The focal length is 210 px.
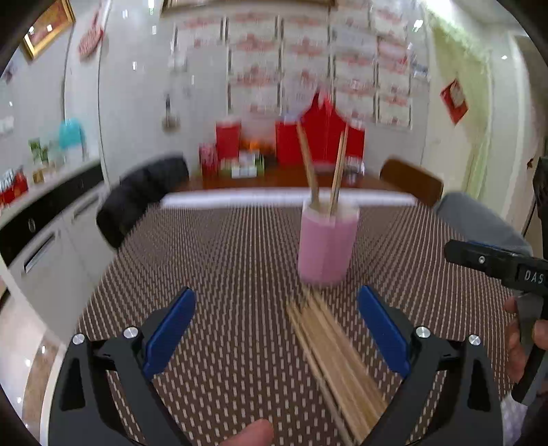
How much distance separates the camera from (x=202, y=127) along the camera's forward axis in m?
0.950

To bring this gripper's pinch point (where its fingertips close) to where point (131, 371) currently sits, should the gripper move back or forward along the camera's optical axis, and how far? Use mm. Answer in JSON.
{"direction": "back", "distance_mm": 87}

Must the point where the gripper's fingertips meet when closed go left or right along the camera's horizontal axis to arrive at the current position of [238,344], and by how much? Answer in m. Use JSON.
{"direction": "left", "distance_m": 0.043}

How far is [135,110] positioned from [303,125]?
0.922 m

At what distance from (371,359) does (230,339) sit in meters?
0.169

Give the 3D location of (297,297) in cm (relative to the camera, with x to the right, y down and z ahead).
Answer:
(3.1, 9.5, 28.4)

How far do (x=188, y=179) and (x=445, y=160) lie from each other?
182.2 cm

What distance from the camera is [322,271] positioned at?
0.932 feet

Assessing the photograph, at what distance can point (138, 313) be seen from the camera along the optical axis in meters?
0.236

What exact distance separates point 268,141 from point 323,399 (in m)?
1.074

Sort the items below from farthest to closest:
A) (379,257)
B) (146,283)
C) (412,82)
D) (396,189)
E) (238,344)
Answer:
1. (412,82)
2. (396,189)
3. (379,257)
4. (146,283)
5. (238,344)

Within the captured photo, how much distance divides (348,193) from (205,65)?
93.1cm

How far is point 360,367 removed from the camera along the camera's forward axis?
184 millimetres

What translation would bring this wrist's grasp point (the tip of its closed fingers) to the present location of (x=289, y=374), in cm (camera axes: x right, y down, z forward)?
(1.5, 11.9, 5.5)

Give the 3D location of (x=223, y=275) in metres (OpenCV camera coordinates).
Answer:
(-0.081, 0.071, 0.319)

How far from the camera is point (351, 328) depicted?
0.237 metres

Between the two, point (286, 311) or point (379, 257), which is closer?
point (286, 311)

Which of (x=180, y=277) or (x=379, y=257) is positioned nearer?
(x=180, y=277)

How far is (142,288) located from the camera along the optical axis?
0.277 meters

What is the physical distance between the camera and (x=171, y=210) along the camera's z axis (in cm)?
50.4

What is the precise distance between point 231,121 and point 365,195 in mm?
753

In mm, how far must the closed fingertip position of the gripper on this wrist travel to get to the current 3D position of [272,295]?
166

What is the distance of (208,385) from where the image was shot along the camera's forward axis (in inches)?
6.59

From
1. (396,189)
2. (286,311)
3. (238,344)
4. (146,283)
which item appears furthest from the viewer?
(396,189)

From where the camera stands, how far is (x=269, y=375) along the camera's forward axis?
0.604 feet

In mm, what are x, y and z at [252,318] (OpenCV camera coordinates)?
(-30, 113, 251)
